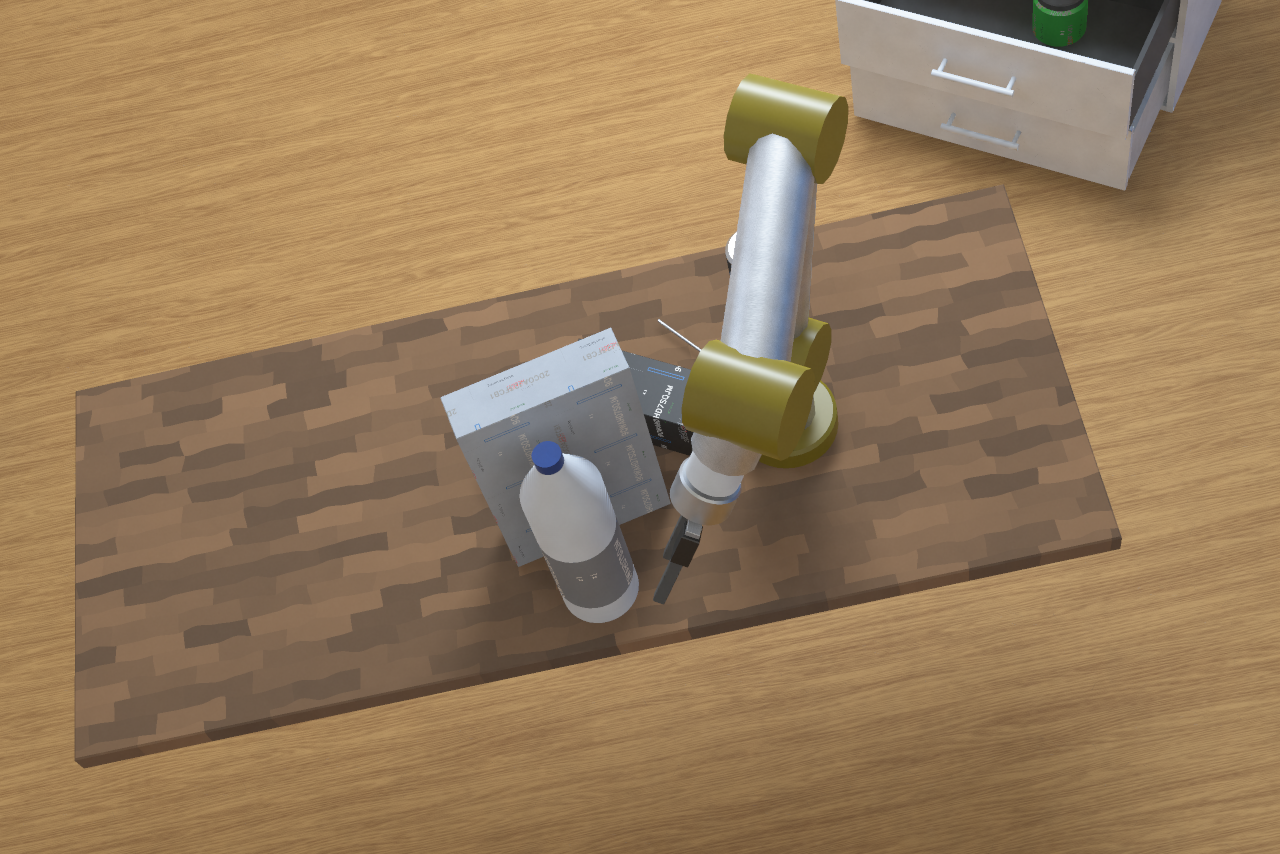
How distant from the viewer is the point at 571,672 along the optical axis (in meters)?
2.766

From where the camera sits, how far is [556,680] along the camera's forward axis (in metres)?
2.764

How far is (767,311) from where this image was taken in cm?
171.9

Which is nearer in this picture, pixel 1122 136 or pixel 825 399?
pixel 825 399

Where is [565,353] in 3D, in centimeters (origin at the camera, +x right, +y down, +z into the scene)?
(-7.7, -7.6, 190.8)

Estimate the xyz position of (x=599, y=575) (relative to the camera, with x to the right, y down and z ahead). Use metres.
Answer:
(-0.043, 0.159, 1.984)

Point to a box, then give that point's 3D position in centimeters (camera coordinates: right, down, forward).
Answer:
(568, 413), at (-7.4, -1.4, 191.3)

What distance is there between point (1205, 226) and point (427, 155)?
4.403 ft

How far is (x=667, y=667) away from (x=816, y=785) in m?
0.286

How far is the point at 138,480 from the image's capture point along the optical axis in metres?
2.274

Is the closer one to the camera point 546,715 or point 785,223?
point 785,223

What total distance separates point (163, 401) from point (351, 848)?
0.755 meters

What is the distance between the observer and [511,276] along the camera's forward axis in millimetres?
3151

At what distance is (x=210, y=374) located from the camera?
7.669ft

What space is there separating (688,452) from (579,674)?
0.705m

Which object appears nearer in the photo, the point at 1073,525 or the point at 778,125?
the point at 778,125

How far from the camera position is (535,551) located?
83.33 inches

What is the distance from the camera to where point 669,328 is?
2.252 metres
